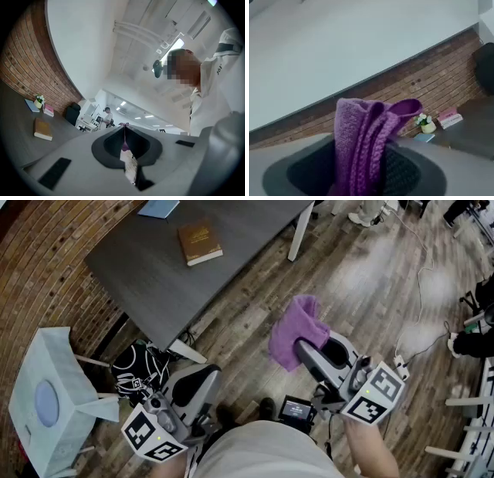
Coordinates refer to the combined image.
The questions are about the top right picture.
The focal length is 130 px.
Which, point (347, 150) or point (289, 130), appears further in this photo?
point (289, 130)

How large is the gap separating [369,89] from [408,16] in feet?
2.905

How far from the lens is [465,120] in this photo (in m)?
0.907

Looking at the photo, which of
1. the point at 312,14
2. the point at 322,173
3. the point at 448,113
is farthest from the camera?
the point at 312,14

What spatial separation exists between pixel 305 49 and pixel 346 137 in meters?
1.366

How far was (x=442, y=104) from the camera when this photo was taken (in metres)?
1.247

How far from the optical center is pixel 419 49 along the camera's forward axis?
3.802 ft

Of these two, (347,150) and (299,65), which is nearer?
(347,150)

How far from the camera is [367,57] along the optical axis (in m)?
1.155

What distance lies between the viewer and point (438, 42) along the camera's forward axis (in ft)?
3.814

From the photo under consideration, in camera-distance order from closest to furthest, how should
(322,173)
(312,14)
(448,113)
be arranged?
(322,173), (448,113), (312,14)

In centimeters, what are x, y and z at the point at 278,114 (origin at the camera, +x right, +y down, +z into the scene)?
(-91.2, 19.9, 111.6)

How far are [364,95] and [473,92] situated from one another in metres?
1.166

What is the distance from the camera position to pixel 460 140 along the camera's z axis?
0.708 m

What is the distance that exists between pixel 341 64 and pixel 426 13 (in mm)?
1099

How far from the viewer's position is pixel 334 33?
118.3 cm

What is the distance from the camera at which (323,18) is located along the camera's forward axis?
120.3 cm

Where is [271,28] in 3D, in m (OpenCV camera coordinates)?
(-1.272, -0.843, 1.199)

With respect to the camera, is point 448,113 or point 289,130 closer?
point 448,113

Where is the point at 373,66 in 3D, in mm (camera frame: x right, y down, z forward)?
(22, -284, 1148)

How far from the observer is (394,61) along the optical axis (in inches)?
45.26

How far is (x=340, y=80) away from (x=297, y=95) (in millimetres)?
449
